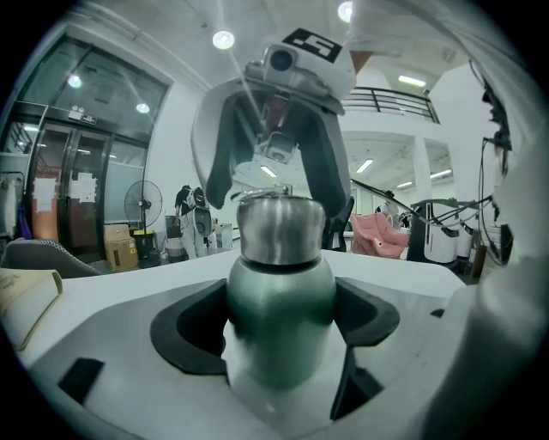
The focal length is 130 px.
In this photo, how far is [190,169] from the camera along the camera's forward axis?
3170mm

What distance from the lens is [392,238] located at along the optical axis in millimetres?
1374

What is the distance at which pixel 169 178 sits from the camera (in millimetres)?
2603

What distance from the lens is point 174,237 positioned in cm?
230.6

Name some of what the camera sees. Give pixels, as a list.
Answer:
- travel cup (279, 301)

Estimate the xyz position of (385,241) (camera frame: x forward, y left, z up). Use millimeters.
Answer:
(1479, -1493, -316)

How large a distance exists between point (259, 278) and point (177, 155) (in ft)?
13.394

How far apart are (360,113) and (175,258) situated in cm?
441.5

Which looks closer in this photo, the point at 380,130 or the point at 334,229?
the point at 334,229

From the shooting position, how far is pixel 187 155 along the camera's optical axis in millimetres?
3004

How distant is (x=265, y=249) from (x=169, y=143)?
161.18 inches

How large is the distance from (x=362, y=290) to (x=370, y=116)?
10.080 ft

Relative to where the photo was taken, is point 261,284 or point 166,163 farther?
point 166,163

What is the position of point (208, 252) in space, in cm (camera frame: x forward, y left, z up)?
(276.6, 160.9, -79.4)

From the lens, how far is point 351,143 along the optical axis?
8.619ft

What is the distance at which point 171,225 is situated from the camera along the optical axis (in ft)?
7.436

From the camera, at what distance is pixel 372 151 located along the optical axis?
2.850 metres

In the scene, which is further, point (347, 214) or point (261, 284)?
point (347, 214)
